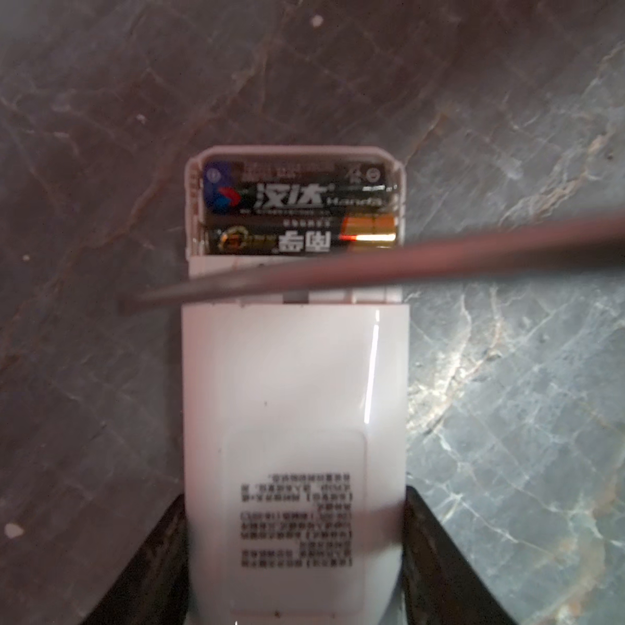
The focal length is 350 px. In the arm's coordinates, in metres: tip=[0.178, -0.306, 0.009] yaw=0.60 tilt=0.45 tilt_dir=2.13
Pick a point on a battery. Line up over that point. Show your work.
Battery: pixel (246, 187)
Going straight down, the gripper lands at: (289, 514)
Gap right in the picture: about -0.009 m
Gap up in the picture: about 0.079 m
Picture right, in the arm's axes = (cos(yaw), sin(yaw)) = (cos(0.60), sin(0.60)) = (0.825, 0.565)
Picture up, in the arm's axes = (-sin(yaw), cos(yaw)) = (-0.565, 0.825)
Move = gap right * picture right + gap up * picture up = -0.009 * (0.825, 0.565) + 0.079 * (-0.565, 0.825) = (-0.052, 0.060) m
Goal = tip + move = (0.178, -0.306) + (-0.052, 0.060) = (0.126, -0.246) m
Length of the move = sqrt((-0.052)^2 + 0.060^2) = 0.079 m
Lined up before moving (within 0.02 m)? 0.079 >= 0.02, so no
